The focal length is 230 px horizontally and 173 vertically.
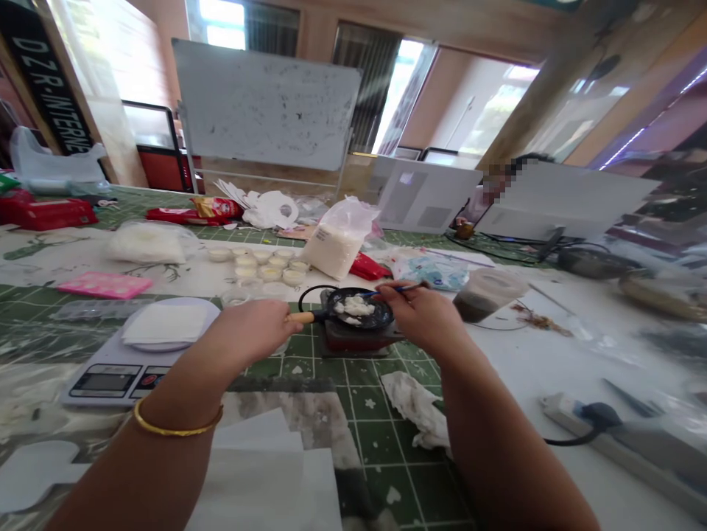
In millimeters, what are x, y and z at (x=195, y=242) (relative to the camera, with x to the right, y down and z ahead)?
(-413, -80, 548)

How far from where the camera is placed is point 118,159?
73.51 inches

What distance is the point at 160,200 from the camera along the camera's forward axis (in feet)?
2.721

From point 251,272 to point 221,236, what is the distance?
28.7cm

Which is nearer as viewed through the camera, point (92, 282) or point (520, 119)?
point (92, 282)

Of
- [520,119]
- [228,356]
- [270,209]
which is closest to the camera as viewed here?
[228,356]

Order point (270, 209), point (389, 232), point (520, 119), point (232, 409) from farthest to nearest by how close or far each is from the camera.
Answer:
point (520, 119)
point (389, 232)
point (270, 209)
point (232, 409)

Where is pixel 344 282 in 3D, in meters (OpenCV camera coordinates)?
(-0.024, 0.057, 0.577)

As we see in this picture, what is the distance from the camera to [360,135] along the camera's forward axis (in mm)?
2237

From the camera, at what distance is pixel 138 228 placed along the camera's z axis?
0.445 metres

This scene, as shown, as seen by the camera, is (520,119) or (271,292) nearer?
(271,292)

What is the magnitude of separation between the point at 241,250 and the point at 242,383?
40.3 cm

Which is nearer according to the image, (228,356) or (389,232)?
(228,356)

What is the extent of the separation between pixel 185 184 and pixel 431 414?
342.6cm

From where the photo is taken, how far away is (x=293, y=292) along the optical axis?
489 millimetres

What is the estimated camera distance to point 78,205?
20.72 inches

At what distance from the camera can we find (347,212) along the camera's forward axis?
512 millimetres

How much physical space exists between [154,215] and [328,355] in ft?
2.491

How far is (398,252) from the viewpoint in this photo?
733 mm

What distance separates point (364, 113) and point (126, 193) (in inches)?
84.70

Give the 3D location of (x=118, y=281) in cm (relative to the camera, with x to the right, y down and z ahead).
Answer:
(-45.4, 4.0, 37.8)

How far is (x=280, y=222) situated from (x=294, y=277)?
41.0 centimetres

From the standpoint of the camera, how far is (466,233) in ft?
3.673
